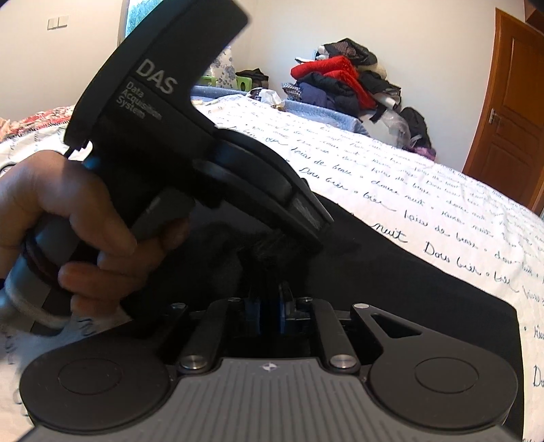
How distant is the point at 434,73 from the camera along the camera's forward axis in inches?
64.40

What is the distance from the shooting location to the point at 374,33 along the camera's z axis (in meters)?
1.763

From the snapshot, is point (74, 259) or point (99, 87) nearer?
point (99, 87)

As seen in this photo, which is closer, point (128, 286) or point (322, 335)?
point (322, 335)

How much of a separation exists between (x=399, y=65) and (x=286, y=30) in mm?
1330

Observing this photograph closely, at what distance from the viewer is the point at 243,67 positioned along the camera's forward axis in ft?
8.751

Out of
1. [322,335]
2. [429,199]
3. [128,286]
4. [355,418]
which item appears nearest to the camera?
[355,418]

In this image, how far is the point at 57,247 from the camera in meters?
0.100

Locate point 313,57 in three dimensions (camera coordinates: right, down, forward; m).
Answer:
(0.490, -1.851, 2.258)

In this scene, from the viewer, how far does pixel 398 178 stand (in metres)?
0.429

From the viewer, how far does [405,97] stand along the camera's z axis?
1.913m

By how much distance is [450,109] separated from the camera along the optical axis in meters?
1.701

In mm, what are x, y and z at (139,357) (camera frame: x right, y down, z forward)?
(-34, 34, 55)

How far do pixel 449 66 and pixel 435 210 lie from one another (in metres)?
2.342

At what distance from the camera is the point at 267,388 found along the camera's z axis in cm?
4.9

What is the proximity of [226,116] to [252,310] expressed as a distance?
674 millimetres

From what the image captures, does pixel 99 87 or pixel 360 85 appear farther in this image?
pixel 360 85

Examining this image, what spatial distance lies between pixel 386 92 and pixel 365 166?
1.833 m

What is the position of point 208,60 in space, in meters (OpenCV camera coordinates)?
(-0.029, -0.082, 0.101)

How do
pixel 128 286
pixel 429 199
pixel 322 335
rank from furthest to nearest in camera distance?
1. pixel 429 199
2. pixel 128 286
3. pixel 322 335

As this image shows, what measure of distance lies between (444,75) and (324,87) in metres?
1.234

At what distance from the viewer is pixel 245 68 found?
8.871ft

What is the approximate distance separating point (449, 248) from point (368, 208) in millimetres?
121
